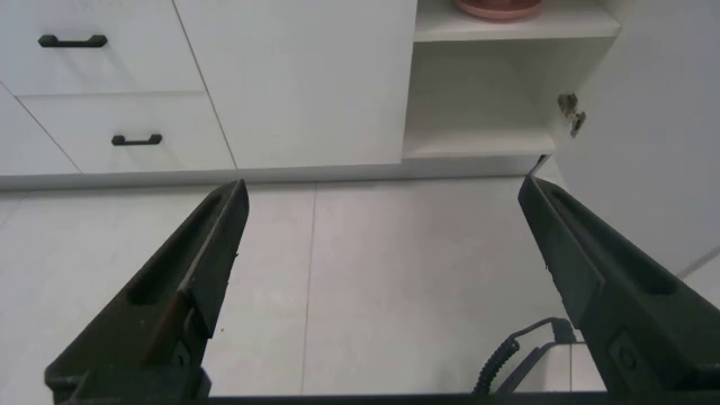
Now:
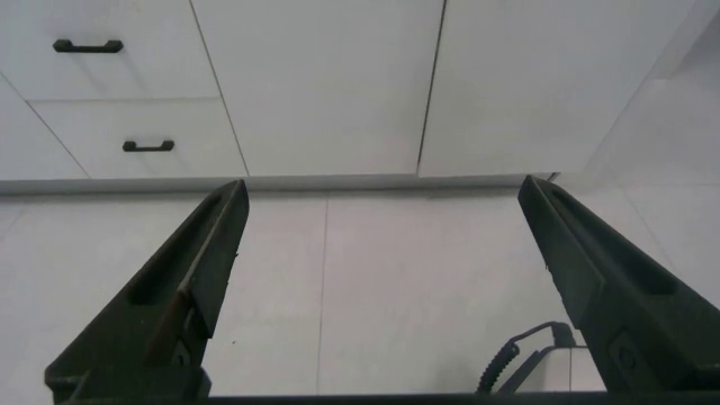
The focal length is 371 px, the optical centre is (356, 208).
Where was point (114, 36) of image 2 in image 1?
[98, 31]
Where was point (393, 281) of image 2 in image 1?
[379, 270]
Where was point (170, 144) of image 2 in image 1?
[158, 137]
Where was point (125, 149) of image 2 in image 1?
[114, 143]
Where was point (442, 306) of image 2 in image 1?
[428, 294]
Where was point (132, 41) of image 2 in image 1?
[115, 35]
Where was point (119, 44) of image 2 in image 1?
[103, 39]
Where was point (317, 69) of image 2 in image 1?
[299, 61]
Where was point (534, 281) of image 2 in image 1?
[520, 269]
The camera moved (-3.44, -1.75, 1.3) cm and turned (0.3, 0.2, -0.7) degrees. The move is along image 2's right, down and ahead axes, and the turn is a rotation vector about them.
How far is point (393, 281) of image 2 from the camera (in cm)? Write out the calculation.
In image 1: (379, 270)
Lens distortion: small
Without the rotation = (379, 270) rotated by (-0.3, -0.2, 0.7) degrees = (377, 272)
Parallax in x = 377 - 393 = -16 px
Pixels from centre = 377 - 356 = 21 px
Depth = (focal length × move right - pixels from centre × move ahead) / parallax = (371 × (-3.44) - 21 × 1.3) / (-16) = (-1276.24 - 27.3) / (-16) = -1303.54 / (-16) = 81.5 cm
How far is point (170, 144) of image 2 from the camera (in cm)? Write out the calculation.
In image 1: (158, 137)
Lens distortion: small
Without the rotation = (158, 137) rotated by (-0.3, -0.2, 0.7) degrees = (157, 136)
Parallax in x = 157 - 170 = -13 px
Pixels from centre = 157 - 356 = -199 px
Depth = (focal length × move right - pixels from centre × move ahead) / parallax = (371 × (-3.44) - (-199) × 1.3) / (-13) = (-1276.24 - (-258.7)) / (-13) = -1017.54 / (-13) = 78.3 cm
